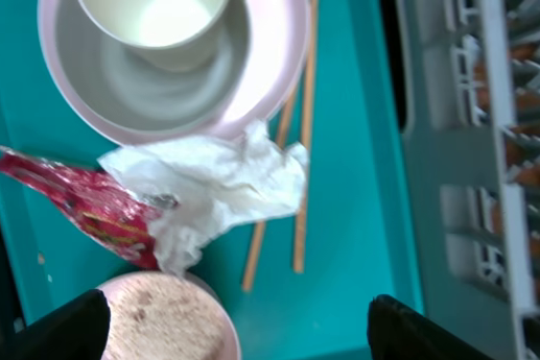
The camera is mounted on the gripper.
Q: Suppose a robot drags the cup at pixel <168, 29> a little to the left. Relative to the image, is that toward the centre or away from the centre?
A: Away from the centre
Q: Turning the image 90 degrees clockwise, in which half would the red wrapper at pixel <106, 212> land, bottom or top?
A: Top
Q: Would panning the wrist camera slightly right bring the cup at pixel <168, 29> nearer the image centre?
A: No
